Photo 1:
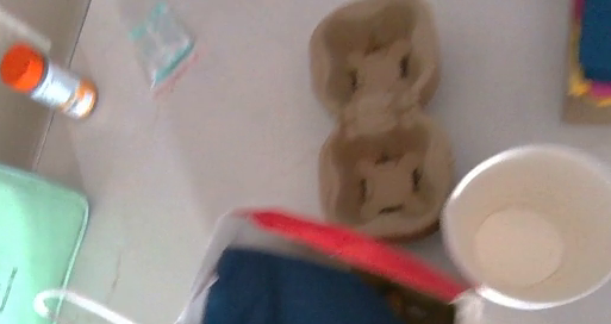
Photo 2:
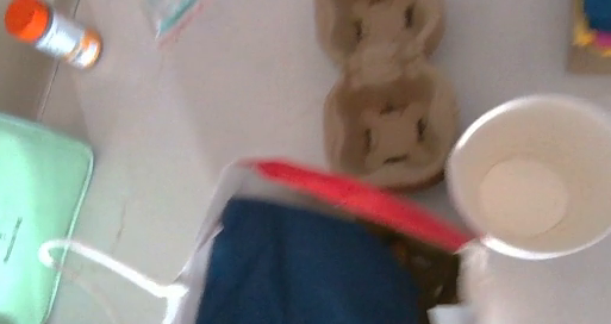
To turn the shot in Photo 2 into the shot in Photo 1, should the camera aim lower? no
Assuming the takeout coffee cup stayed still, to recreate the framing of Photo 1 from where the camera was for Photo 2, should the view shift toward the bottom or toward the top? toward the top
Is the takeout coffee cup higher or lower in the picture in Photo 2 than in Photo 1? higher
